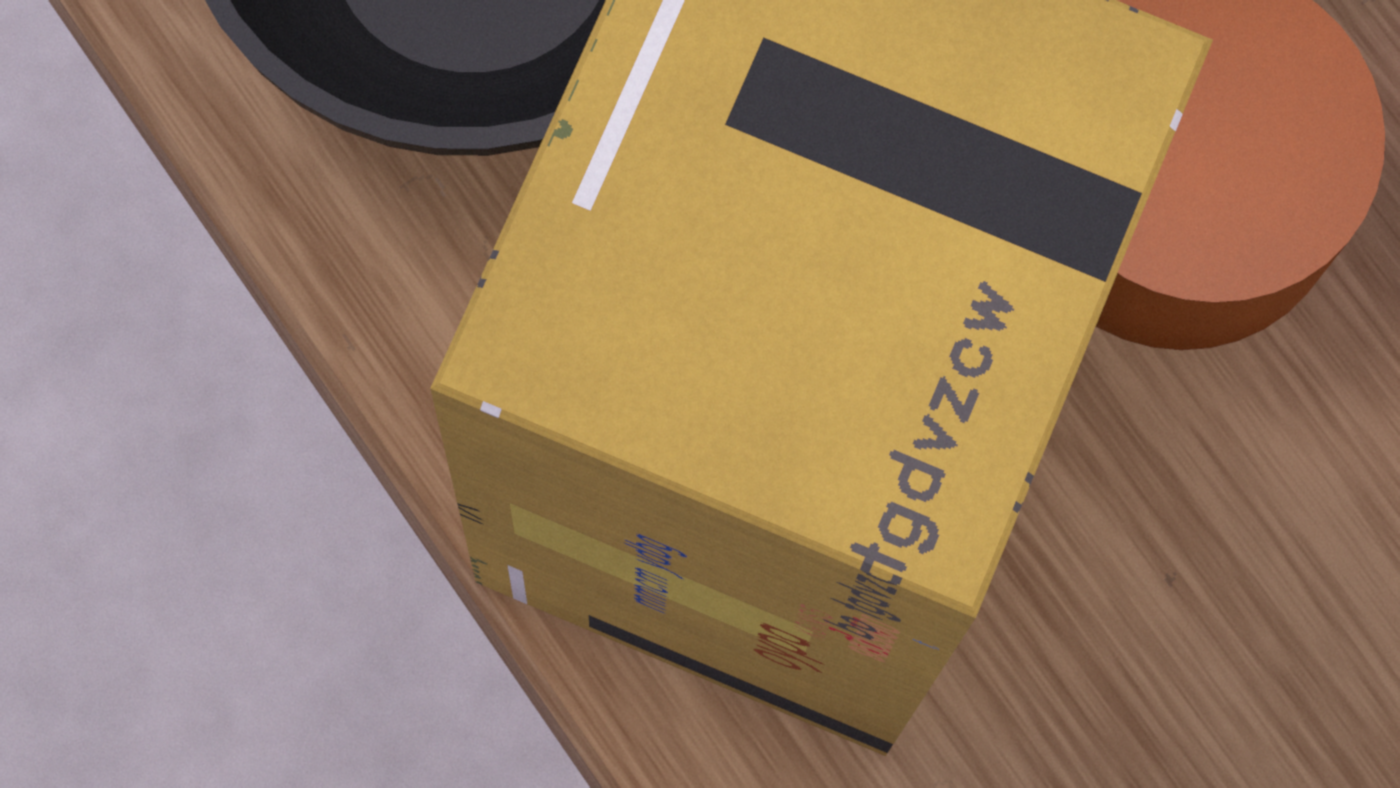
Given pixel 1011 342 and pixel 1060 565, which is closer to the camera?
pixel 1011 342

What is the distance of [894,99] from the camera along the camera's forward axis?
37.7 centimetres

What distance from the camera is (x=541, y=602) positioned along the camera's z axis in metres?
0.483

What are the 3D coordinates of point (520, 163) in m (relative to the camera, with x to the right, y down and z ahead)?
(-0.026, -0.033, 0.505)

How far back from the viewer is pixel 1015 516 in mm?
368

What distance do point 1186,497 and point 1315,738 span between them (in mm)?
38

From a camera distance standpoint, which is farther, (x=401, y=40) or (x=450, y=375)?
(x=401, y=40)

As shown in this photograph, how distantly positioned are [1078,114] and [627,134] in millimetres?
49

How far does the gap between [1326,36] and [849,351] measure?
0.458 feet

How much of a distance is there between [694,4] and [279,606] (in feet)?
2.992

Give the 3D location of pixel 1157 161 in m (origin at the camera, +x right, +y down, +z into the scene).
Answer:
(0.049, -0.025, 0.376)

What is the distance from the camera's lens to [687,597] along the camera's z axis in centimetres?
42.9

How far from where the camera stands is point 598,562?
0.431m

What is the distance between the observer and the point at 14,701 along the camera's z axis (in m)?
1.260

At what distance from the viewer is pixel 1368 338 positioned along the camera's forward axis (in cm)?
50.3

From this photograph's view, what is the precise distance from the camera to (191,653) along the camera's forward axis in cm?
126.5
